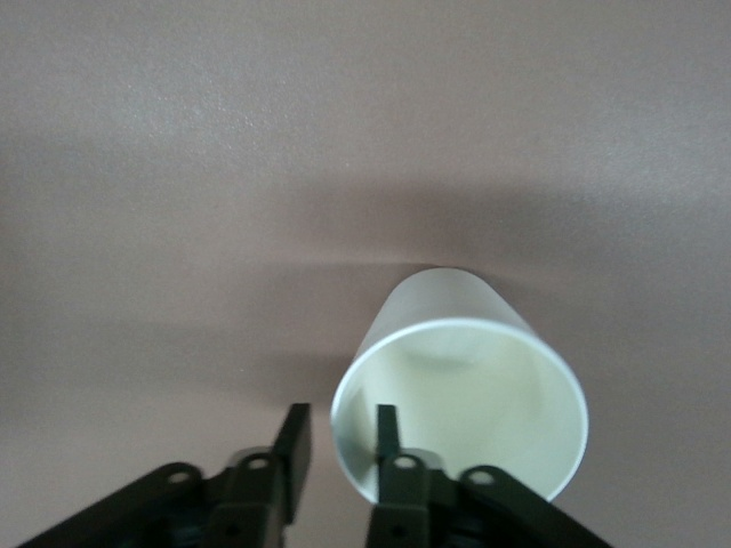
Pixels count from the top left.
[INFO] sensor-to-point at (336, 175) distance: 7.8 in
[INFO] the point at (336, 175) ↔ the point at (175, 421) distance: 5.9 in
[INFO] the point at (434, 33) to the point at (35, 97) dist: 6.8 in
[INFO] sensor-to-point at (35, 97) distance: 7.4 in
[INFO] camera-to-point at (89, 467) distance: 9.2 in
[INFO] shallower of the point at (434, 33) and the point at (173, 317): the point at (434, 33)
